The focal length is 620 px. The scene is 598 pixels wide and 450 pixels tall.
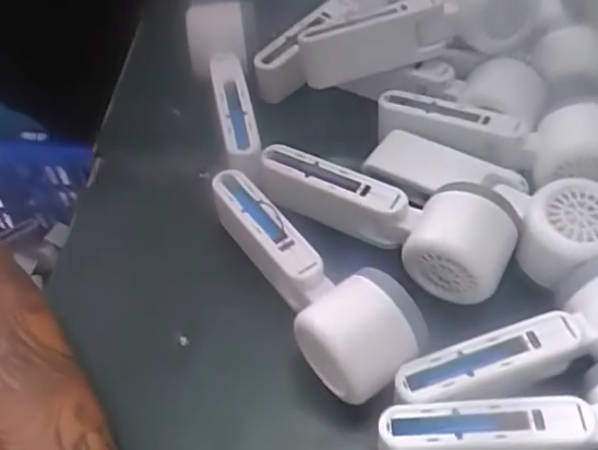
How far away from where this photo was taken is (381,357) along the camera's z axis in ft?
1.049

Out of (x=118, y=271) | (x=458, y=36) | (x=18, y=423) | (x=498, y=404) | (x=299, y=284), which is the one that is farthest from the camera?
(x=118, y=271)

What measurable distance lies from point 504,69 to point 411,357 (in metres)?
0.213

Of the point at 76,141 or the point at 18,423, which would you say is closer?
the point at 18,423

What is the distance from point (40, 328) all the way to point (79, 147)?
0.597m

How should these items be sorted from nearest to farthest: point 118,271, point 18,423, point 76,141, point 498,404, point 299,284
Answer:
1. point 18,423
2. point 498,404
3. point 299,284
4. point 118,271
5. point 76,141

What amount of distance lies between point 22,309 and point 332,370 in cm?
16.4

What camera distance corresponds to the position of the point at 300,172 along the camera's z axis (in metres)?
0.393

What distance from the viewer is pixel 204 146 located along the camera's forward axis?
422 millimetres

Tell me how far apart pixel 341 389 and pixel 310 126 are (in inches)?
9.48

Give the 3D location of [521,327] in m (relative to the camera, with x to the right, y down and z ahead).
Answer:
(0.117, 0.054, 0.323)

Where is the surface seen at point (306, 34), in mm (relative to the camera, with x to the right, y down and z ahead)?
(5, -128, 415)

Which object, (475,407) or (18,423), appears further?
(475,407)

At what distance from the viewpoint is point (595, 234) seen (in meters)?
0.347

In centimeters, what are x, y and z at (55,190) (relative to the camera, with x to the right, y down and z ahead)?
(-35.7, -5.0, 90.1)

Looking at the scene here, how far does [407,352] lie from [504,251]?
0.082 metres

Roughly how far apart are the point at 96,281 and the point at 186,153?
0.682 ft

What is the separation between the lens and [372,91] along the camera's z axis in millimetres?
461

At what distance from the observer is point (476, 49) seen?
1.385ft

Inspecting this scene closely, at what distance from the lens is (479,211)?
34.7 centimetres

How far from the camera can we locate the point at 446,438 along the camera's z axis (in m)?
0.294

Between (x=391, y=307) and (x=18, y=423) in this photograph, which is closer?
(x=18, y=423)

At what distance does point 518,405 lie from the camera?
0.985 feet
